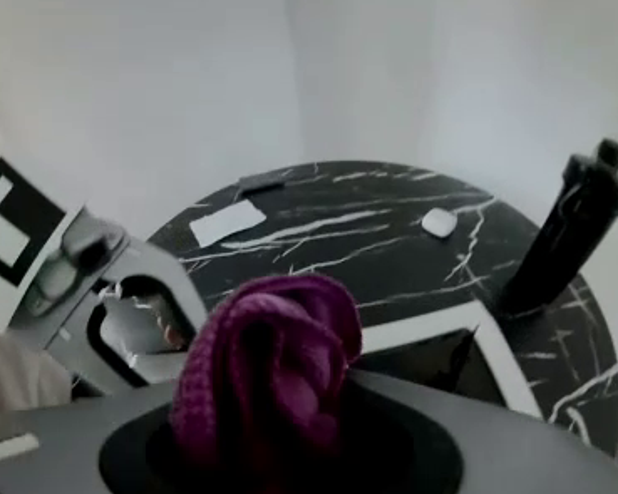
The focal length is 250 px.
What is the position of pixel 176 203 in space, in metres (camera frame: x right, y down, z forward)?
(-0.418, -0.140, 0.729)

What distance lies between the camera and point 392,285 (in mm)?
331

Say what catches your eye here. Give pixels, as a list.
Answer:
- bunched purple cloth (267, 365)

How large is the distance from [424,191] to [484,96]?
348 mm

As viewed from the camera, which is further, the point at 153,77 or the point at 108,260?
the point at 153,77

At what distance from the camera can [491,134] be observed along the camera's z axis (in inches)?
22.52

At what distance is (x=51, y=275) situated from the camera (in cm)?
9.9

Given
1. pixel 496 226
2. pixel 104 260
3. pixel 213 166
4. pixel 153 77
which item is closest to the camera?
pixel 104 260

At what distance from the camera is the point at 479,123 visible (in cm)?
57.6

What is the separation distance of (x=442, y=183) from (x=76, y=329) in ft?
2.024

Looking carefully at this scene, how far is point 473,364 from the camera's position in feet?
0.554

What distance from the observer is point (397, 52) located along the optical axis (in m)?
0.601

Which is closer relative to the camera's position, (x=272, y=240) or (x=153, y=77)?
(x=272, y=240)

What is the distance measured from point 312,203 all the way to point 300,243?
4.52 inches

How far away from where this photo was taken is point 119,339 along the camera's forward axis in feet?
0.920

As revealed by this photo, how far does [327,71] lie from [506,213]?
71.6cm

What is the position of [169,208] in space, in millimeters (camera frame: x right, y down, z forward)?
(-434, -123, 716)

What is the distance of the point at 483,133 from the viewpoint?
0.585 metres
